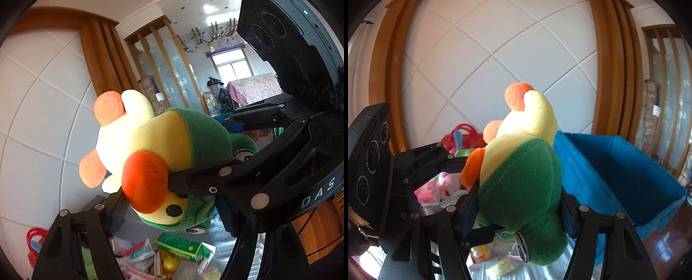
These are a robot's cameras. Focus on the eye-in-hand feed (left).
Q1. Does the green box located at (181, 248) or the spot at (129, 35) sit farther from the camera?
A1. spot at (129, 35)

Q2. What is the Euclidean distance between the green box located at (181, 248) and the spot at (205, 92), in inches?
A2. 159.4

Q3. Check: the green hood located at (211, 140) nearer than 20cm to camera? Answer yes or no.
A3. Yes.

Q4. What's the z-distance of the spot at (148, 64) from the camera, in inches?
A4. 59.1

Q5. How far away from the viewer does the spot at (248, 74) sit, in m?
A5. 3.182

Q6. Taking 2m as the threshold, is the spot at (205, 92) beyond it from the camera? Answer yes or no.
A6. Yes.

